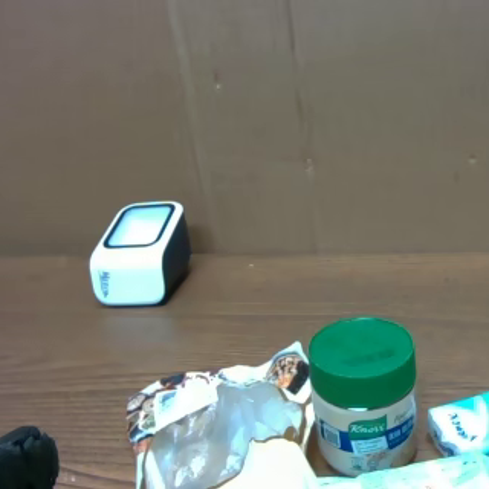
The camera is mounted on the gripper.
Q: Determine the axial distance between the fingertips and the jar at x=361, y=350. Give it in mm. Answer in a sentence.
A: The forward distance from the fingertips along the approach axis to the jar at x=361, y=350 is 180 mm.
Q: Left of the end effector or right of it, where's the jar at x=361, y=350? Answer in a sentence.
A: Relative to my fingers, the jar at x=361, y=350 is on my right.
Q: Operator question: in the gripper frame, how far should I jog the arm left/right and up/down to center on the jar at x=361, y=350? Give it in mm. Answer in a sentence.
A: In the gripper frame, pointing the fingers straight at the jar at x=361, y=350 calls for a shift of 29 mm to the right and 95 mm down.
